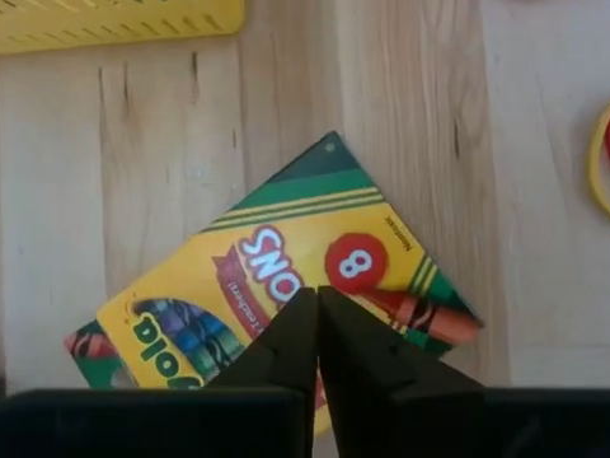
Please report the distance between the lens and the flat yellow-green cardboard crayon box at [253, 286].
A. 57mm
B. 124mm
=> B.
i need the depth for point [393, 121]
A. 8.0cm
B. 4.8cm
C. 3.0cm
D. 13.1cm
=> D.
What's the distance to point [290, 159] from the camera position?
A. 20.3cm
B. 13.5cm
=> B.
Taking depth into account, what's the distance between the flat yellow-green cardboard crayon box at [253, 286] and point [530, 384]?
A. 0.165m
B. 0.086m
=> B.
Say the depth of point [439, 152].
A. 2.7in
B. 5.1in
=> B.
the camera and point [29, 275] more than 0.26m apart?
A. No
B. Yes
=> A.
